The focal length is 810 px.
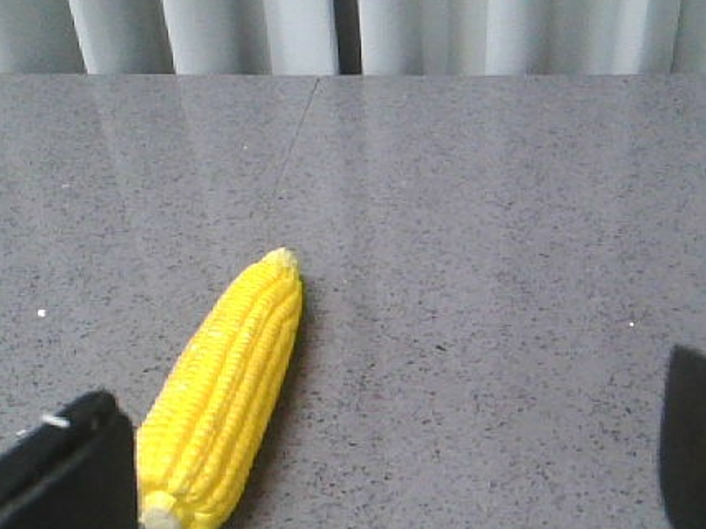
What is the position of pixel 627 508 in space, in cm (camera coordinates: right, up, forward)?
(11.8, -10.5, 35.3)

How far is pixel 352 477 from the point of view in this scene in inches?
14.84

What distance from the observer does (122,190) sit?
597 millimetres

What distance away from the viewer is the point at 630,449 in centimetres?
37.8

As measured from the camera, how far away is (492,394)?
1.352 feet

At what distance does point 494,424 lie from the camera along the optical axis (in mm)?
396

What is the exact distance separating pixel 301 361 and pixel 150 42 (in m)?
0.464

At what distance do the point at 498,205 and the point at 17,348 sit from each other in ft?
1.019

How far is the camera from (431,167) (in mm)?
598

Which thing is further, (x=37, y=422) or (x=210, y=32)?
(x=210, y=32)

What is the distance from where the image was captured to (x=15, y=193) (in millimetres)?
601

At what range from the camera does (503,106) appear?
0.675m

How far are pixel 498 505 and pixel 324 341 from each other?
0.136 meters

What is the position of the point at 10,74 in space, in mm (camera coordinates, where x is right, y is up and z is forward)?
(-325, 181, 784)

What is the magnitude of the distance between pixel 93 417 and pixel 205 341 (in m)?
0.285

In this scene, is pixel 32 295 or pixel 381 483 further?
pixel 32 295

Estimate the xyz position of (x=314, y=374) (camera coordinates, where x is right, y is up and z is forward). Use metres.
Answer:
(-0.020, -0.058, 0.432)

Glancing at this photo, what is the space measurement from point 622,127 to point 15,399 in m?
0.469

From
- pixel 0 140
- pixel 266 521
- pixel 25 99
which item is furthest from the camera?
pixel 25 99

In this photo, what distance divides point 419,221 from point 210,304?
15.0 cm

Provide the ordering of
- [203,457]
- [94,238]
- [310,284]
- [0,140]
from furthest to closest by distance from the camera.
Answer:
1. [0,140]
2. [94,238]
3. [310,284]
4. [203,457]

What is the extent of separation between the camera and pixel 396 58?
0.749 m

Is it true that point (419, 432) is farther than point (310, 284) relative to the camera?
No
